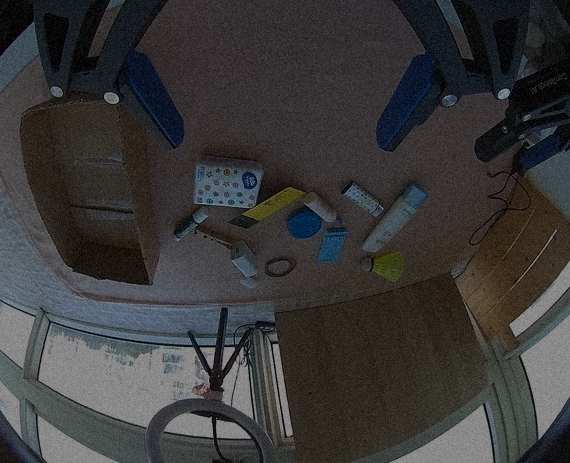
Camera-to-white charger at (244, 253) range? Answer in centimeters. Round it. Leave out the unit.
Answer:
32
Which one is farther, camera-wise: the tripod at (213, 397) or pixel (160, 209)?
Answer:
tripod at (213, 397)
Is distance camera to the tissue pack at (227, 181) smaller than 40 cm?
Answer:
yes
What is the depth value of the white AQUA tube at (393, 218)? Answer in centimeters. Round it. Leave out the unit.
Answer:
33
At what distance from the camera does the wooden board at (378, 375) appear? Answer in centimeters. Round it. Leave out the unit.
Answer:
42
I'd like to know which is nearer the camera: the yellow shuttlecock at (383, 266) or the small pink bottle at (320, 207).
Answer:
small pink bottle
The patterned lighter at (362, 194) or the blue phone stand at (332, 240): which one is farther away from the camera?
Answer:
blue phone stand
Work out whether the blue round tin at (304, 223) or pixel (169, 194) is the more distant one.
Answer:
blue round tin at (304, 223)
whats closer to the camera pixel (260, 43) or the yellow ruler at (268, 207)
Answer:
pixel (260, 43)
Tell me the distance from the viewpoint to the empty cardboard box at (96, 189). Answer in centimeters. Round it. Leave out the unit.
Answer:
23
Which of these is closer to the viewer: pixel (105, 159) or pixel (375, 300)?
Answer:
pixel (105, 159)
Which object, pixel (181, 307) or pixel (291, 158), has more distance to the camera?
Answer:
pixel (181, 307)
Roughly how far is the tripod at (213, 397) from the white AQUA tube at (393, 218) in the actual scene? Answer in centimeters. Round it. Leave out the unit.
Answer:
49
